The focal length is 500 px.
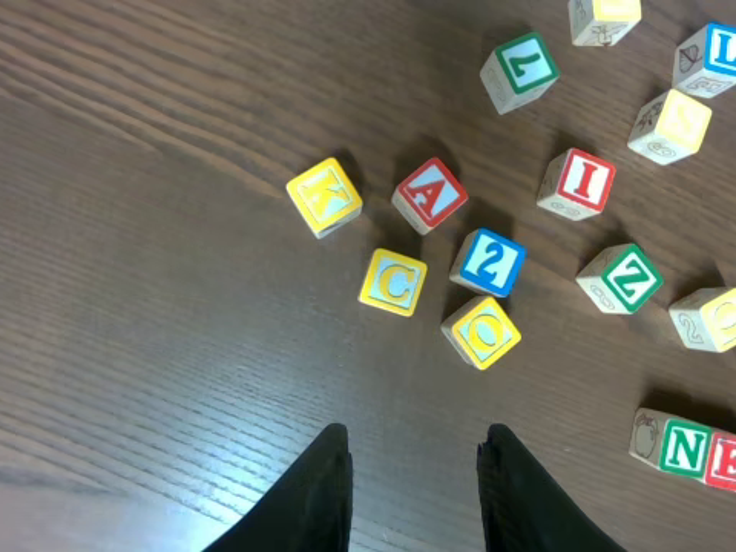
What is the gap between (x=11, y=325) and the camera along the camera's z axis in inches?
11.06

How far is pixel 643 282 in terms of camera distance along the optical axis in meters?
0.270

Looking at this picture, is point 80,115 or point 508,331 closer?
point 508,331

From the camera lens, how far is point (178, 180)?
289mm

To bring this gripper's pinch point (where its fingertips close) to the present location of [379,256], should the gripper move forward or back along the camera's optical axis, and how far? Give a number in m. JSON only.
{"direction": "forward", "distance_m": 0.168}

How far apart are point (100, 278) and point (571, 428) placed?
0.285 m

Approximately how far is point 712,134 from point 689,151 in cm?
5.4

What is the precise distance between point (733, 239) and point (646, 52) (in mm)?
136

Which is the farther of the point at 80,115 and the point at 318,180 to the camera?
the point at 80,115

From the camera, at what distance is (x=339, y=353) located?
28.9cm

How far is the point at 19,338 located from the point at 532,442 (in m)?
0.293

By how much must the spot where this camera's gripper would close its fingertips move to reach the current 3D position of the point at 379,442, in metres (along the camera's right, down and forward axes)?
(0.000, 0.062, 0.193)

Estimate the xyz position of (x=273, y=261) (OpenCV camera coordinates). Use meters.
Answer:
(-0.053, -0.008, 0.290)

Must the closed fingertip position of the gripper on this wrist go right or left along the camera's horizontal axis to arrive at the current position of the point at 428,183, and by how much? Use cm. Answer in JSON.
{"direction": "right", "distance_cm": 2.5}

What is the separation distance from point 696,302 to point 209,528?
0.311m

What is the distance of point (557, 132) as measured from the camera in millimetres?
303

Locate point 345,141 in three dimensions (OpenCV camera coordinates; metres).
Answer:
(-0.012, -0.079, 0.295)

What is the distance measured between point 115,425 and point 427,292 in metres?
0.186

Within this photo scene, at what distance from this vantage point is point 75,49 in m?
0.290

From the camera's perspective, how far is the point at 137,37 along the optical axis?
11.50 inches

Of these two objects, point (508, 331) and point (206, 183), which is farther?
point (206, 183)

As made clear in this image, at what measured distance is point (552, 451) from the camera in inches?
11.55

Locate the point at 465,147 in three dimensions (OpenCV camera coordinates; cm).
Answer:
(6.0, -7.8, 29.9)

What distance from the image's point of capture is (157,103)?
0.291m

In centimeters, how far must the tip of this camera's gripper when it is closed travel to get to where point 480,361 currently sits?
17.7
